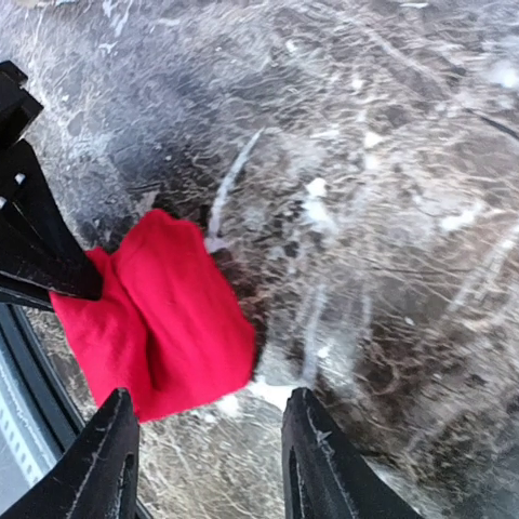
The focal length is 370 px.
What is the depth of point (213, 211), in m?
0.143
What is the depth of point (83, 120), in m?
0.198
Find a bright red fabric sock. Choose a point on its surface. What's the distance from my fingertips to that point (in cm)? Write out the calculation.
Where the fingertips would meet: at (211, 392), depth ≈ 8.1 cm
Bright red fabric sock: at (168, 335), depth ≈ 14.5 cm
Forward = object depth - fingertip depth = 14.5 - 8.1 = 6.4 cm
Right of the fingertips ≈ -1.6 cm
Down from the fingertips ≈ 0.0 cm
Total distance = sqrt(forward^2 + right^2 + down^2) = sqrt(6.4^2 + (-1.6)^2 + 0.0^2) = 6.6 cm
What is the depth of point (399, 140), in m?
0.101
